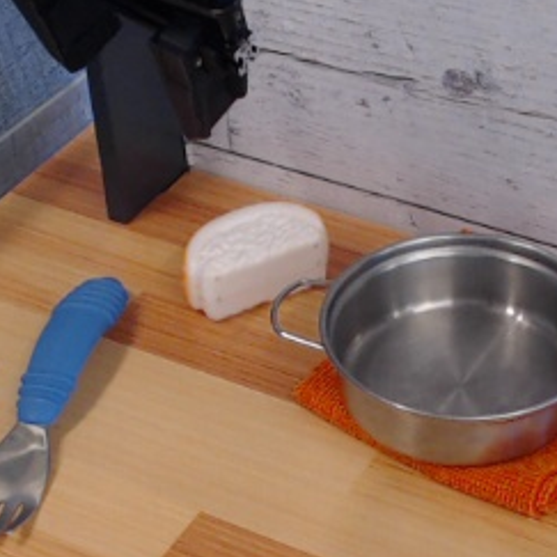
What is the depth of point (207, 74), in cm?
42.3
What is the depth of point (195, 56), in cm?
41.3
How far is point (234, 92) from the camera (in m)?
0.460
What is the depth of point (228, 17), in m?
0.397
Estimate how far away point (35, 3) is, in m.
0.441
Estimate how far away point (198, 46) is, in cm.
41.1
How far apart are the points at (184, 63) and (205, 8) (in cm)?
2.1
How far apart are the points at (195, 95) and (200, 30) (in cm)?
2.3
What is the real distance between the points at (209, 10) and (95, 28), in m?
0.094
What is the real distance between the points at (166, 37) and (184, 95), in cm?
2.3
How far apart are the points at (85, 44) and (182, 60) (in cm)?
7.9
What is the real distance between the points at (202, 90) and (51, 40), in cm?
7.0
